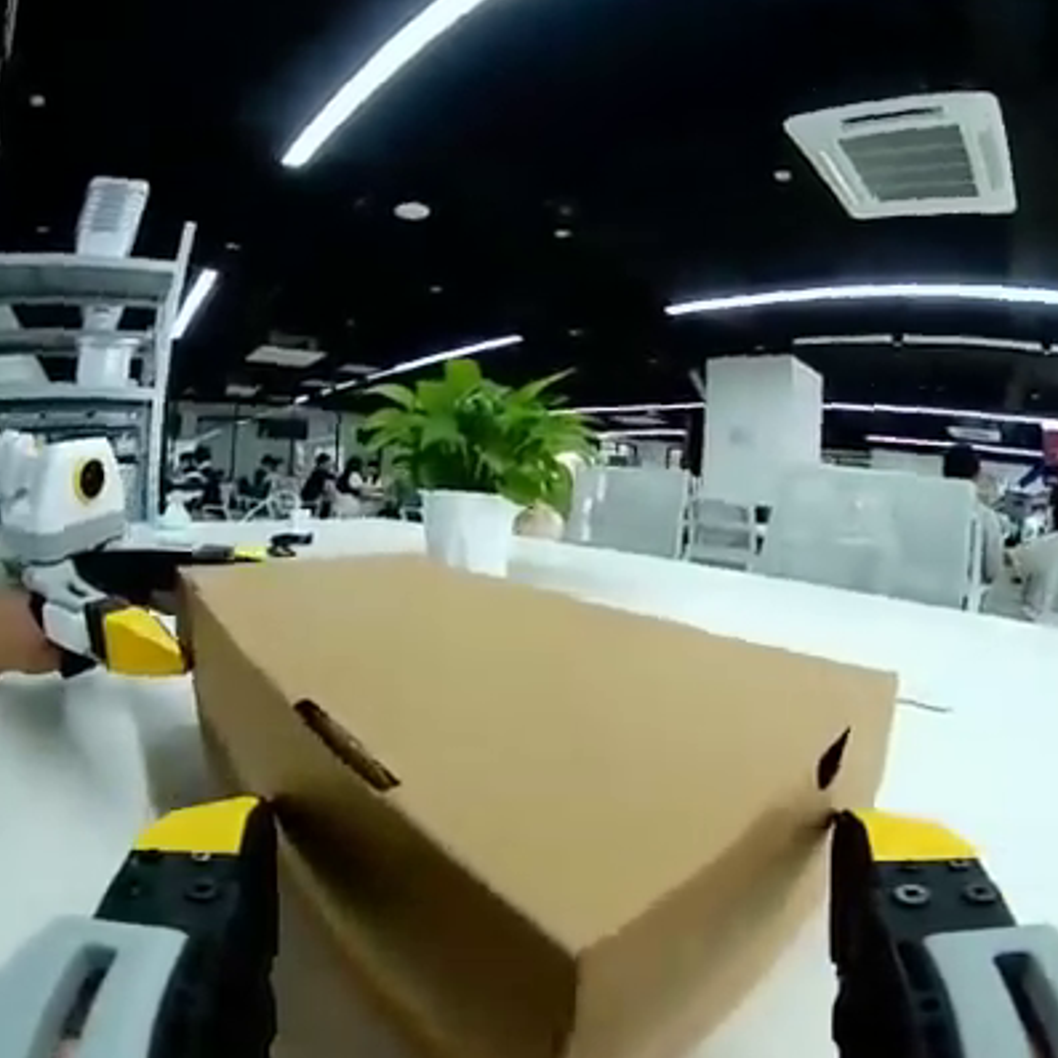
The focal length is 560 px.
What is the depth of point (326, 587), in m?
0.232
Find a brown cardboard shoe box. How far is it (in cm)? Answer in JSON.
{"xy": [552, 803], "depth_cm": 8.7}
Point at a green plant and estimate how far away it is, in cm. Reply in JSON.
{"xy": [457, 430], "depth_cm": 79.5}
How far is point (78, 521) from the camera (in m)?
0.240
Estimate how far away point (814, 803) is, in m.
0.099
